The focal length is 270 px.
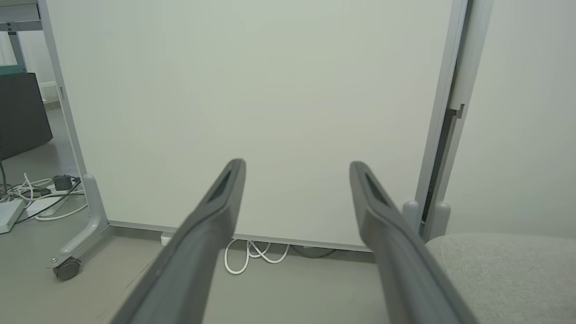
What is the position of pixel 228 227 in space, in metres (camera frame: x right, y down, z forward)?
(-0.019, 0.021, 0.085)

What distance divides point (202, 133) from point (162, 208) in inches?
11.82

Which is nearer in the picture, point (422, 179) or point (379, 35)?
point (379, 35)

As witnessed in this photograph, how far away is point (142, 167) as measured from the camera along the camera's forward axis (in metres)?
0.788

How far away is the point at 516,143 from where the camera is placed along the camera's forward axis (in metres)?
0.580

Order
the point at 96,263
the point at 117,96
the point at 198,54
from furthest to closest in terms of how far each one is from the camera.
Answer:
the point at 96,263, the point at 117,96, the point at 198,54

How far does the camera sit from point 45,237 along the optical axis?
3.078ft

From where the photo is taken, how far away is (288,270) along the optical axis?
2.600 feet

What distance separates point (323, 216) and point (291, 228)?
10.5 cm

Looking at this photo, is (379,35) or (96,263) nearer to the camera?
(379,35)

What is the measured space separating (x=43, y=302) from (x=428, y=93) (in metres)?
1.104

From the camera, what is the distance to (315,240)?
0.788 metres

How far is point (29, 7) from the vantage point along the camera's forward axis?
0.840 m

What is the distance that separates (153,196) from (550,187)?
1081 mm

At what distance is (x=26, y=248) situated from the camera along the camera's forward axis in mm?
882

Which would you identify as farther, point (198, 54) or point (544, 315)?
point (198, 54)

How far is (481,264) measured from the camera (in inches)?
13.36

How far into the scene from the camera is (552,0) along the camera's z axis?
461 millimetres

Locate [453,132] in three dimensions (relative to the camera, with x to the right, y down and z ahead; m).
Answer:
(0.392, -0.069, 0.602)

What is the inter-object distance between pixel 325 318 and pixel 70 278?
73.1 cm

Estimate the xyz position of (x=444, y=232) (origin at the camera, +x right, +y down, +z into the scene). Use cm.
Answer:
(42.7, 19.2, 69.8)

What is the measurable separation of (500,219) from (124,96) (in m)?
1.048

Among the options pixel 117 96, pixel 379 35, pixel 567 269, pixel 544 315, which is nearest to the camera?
pixel 544 315
